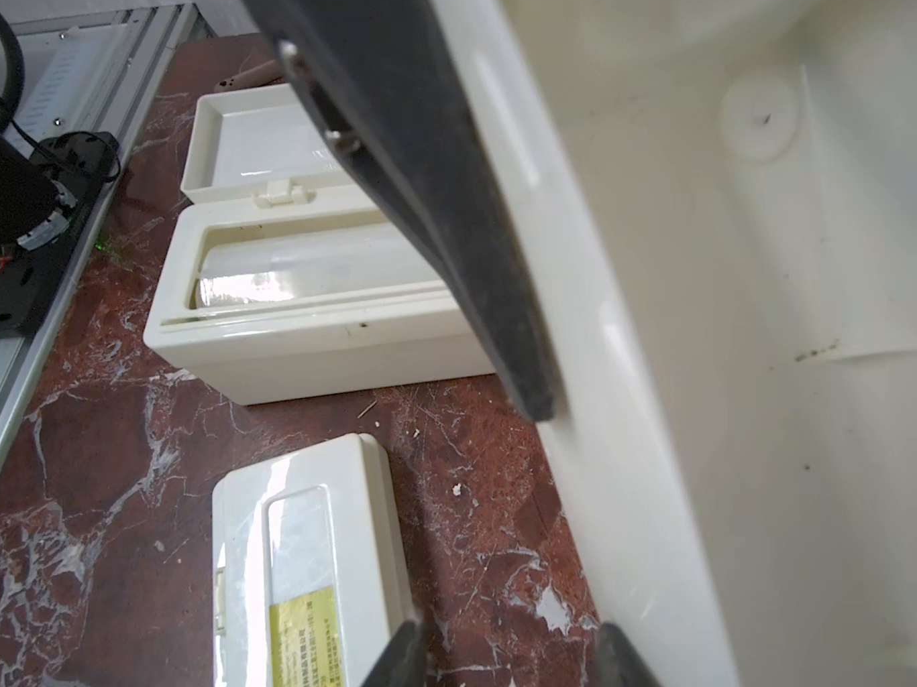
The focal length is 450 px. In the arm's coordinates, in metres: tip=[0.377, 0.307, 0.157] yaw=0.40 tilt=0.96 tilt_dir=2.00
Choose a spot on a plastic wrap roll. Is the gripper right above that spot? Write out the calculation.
Plastic wrap roll: at (308, 266)
Where the gripper would land: (519, 642)
Gap right in the picture ≈ -0.110 m
Gap up in the picture ≈ 0.164 m
Picture right, in the arm's axes = (cos(yaw), sin(yaw)) = (cos(0.40), sin(0.40)) = (0.921, 0.389)
Picture up, in the arm's axes = (-sin(yaw), cos(yaw)) = (-0.389, 0.921)
Move = gap right * picture right + gap up * picture up = -0.110 * (0.921, 0.389) + 0.164 * (-0.389, 0.921) = (-0.165, 0.108) m
New position = tip + move = (0.377, 0.307) + (-0.165, 0.108) = (0.212, 0.415) m
Distance to move = sqrt((-0.165)^2 + 0.108^2) = 0.197 m
Lined up (within 0.02 m)? 0.197 >= 0.02, so no
